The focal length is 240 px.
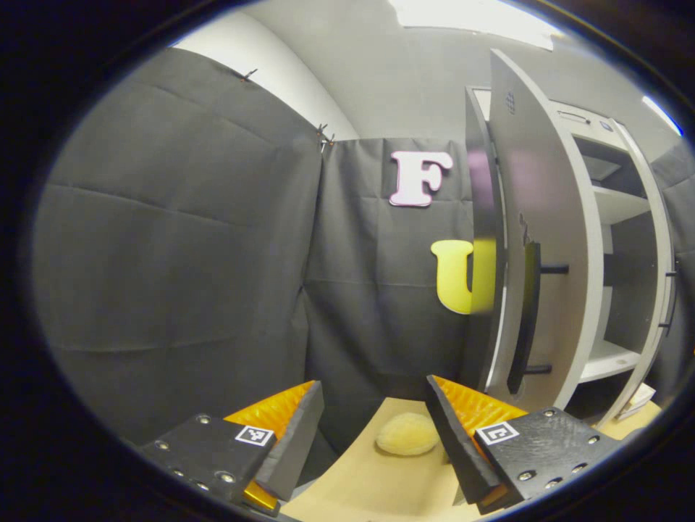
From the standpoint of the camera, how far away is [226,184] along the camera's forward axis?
0.672 metres

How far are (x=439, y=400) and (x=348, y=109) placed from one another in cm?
312.2

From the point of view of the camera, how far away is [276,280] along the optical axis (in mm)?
855

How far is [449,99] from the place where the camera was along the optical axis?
5.766 feet

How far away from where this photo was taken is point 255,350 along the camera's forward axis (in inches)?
28.23

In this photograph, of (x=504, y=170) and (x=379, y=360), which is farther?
(x=379, y=360)

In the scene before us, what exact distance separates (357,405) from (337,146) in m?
1.499

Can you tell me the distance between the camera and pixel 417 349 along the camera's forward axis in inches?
32.22

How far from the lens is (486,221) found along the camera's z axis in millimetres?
443

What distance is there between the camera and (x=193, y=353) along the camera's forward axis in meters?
0.522

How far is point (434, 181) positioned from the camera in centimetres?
92.7

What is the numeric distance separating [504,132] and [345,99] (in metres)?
2.659

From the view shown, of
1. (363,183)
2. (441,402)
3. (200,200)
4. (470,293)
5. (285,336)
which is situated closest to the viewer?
(441,402)

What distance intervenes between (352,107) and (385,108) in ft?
1.307

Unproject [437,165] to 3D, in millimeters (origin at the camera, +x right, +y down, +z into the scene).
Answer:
(411, -514, 944)

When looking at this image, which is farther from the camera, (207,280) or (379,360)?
(379,360)

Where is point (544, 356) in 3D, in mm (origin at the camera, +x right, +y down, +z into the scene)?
(195, 111, 151)

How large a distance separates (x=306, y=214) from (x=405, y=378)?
0.921 metres

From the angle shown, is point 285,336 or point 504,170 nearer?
point 504,170

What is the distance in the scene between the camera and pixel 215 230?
64.0cm

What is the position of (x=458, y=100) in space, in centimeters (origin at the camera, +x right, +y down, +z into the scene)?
(113.4, -202.1, 172.4)

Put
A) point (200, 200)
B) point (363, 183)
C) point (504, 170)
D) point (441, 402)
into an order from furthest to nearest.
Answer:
1. point (363, 183)
2. point (200, 200)
3. point (504, 170)
4. point (441, 402)

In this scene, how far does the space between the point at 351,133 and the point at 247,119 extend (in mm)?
2147
